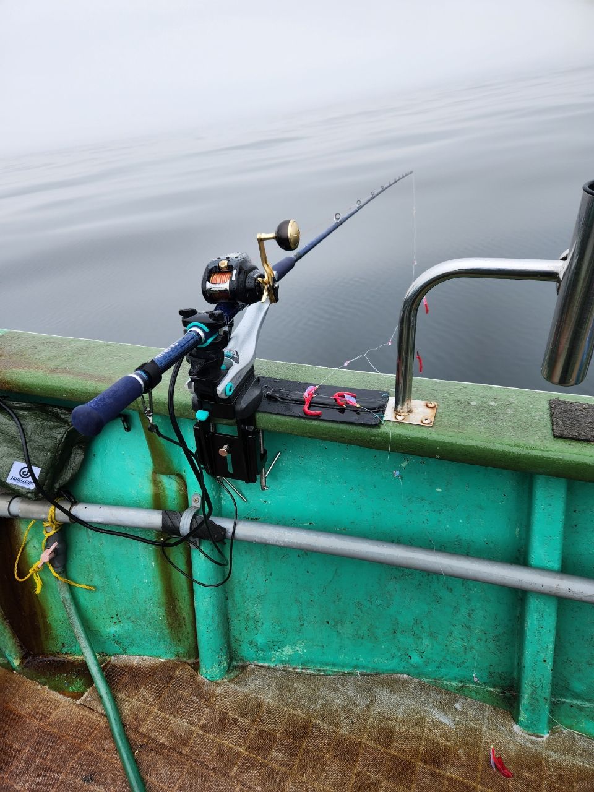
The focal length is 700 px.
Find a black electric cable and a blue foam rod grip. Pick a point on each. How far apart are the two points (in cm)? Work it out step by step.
Black electric cable: at (192, 466), depth ≈ 141.1 cm
Blue foam rod grip: at (106, 406), depth ≈ 91.6 cm
Gap across the image ≈ 13.5 cm
Depth gap = 141.1 - 91.6 = 49.5 cm
Straight-line distance = √(gap across the image² + depth gap²) = √(13.5² + 49.5²) = 51.3 cm
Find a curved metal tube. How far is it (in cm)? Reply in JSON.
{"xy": [447, 274], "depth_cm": 111.4}
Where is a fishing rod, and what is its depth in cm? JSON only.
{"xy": [217, 351], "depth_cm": 120.0}
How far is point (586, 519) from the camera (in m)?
1.341
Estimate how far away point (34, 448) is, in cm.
156.0
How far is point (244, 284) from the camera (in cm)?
121.6
